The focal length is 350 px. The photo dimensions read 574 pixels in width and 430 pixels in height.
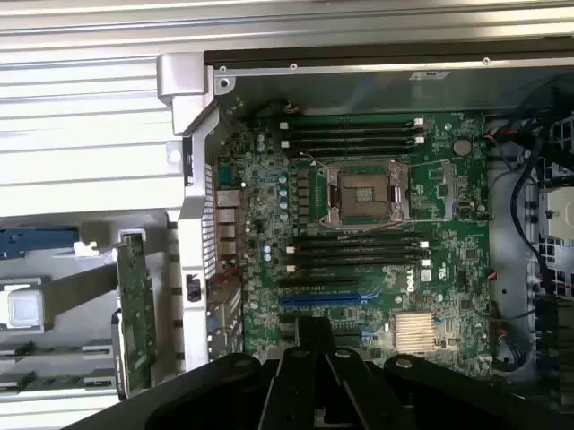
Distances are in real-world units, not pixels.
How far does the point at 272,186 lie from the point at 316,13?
0.685 ft

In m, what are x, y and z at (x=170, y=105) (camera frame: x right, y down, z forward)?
(-0.088, -0.087, 0.267)

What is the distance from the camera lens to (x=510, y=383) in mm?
404

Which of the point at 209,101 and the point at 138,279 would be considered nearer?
the point at 209,101

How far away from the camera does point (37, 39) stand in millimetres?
418

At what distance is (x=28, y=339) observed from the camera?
414 millimetres

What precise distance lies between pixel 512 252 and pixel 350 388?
1.317 ft

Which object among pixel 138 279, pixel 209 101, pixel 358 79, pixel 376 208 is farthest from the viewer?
pixel 376 208

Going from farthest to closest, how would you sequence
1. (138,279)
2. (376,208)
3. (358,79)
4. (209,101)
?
1. (376,208)
2. (138,279)
3. (358,79)
4. (209,101)

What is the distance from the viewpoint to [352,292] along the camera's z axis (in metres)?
0.403

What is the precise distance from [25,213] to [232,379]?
1.482ft

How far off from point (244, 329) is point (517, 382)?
32.2 cm

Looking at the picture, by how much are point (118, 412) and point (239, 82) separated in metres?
0.241

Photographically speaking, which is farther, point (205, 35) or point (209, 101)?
point (205, 35)

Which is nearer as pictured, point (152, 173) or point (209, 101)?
point (209, 101)

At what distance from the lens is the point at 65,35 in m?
0.417

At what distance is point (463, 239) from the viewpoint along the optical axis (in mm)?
401

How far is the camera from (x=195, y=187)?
10.48 inches

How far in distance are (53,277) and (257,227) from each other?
25.1cm

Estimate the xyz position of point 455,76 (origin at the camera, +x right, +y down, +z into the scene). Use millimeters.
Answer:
(132, -112, 274)

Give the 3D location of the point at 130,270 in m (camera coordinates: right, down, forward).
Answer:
(-0.159, 0.053, 0.358)

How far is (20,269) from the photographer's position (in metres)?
0.413

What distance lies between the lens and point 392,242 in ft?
1.303
